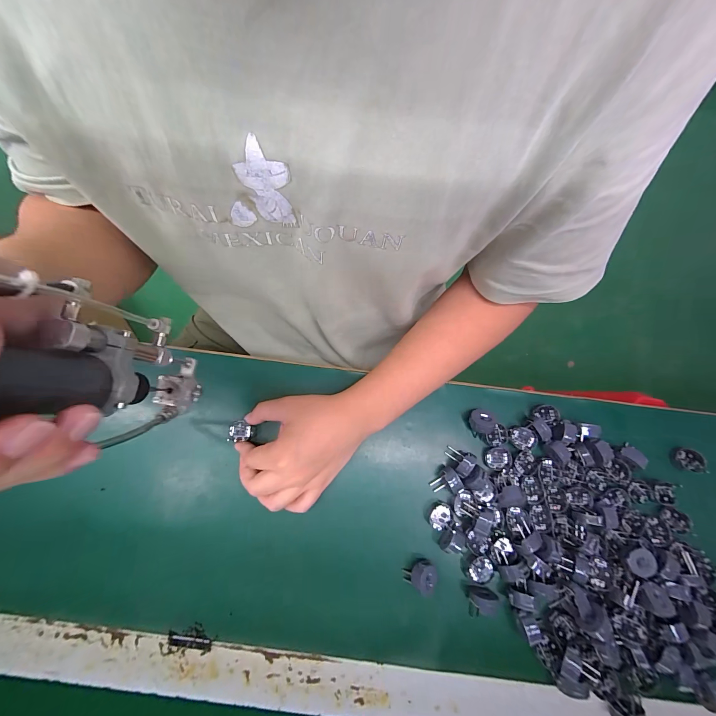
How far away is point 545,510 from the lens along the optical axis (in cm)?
33.6

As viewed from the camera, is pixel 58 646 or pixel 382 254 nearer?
pixel 382 254

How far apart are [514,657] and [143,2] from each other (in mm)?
555

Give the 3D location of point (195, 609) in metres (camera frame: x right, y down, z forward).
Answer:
(-0.168, 0.261, 0.317)

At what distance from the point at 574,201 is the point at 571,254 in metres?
0.061

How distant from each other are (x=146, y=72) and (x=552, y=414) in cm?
45.1

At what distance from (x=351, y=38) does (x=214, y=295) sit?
0.257 meters

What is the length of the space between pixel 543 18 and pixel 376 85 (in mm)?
75

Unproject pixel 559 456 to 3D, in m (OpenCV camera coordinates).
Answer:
(0.228, 0.112, 0.346)

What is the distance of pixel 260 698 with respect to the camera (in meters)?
0.298

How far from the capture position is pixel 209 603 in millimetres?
318

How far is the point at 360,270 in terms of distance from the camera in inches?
10.53

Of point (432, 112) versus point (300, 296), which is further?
point (300, 296)

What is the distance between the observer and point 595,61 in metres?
0.143

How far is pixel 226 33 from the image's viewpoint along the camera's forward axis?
0.143 metres

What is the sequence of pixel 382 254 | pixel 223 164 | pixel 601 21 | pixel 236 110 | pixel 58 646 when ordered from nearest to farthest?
pixel 601 21 < pixel 236 110 < pixel 223 164 < pixel 382 254 < pixel 58 646

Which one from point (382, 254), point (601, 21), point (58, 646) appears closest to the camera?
point (601, 21)

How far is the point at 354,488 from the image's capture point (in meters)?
0.350

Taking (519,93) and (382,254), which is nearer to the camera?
(519,93)

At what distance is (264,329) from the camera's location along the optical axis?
0.377m

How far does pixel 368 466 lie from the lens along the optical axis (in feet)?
1.158

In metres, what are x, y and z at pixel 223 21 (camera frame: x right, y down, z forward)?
(-0.062, -0.154, 0.140)

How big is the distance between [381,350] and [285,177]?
0.876 ft
